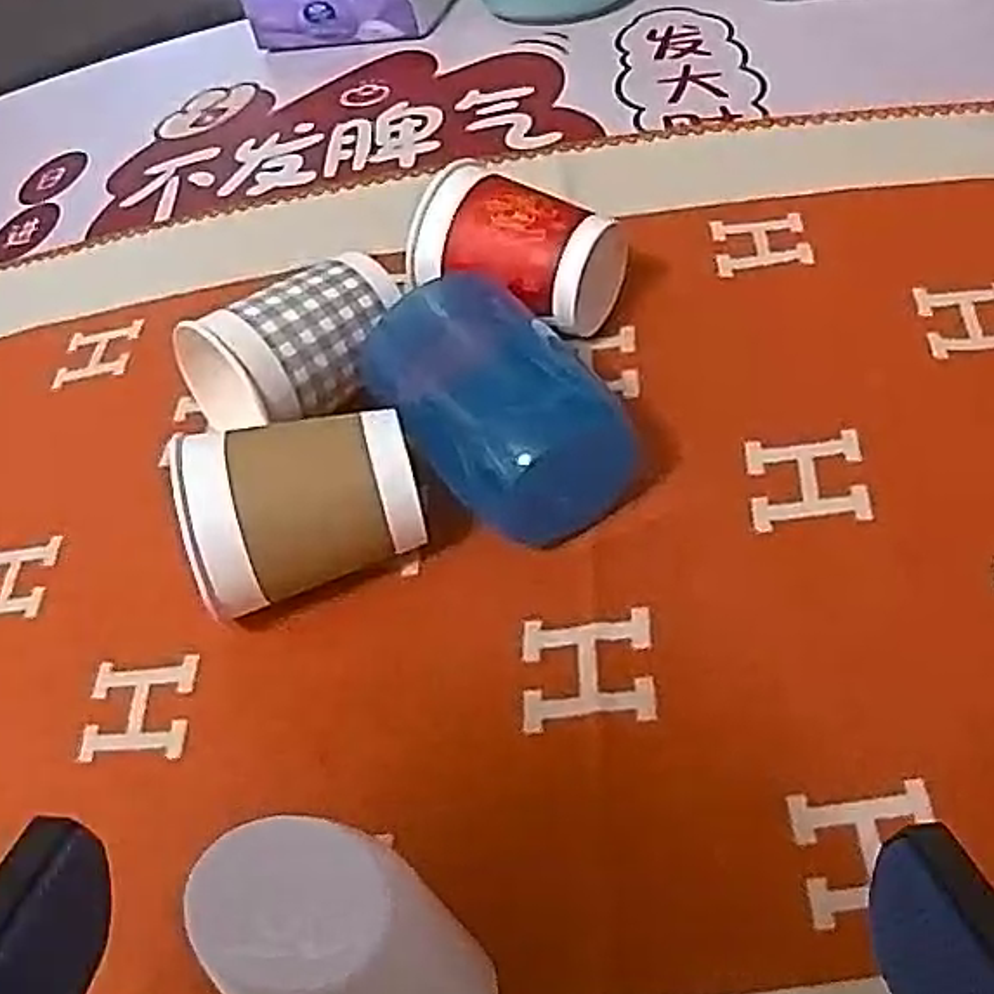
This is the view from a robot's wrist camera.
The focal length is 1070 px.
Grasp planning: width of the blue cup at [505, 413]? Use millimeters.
68 millimeters.

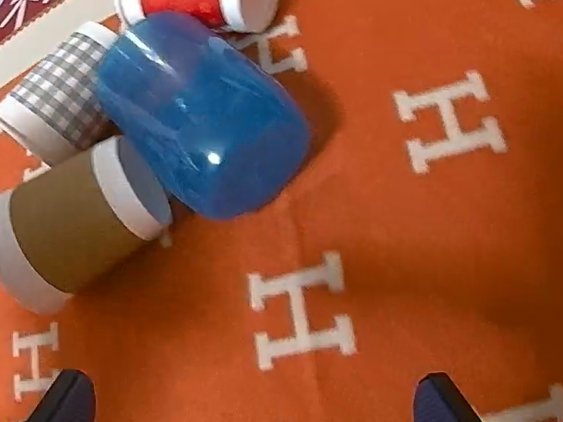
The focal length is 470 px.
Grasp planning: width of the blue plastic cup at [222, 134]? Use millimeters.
67 millimeters.

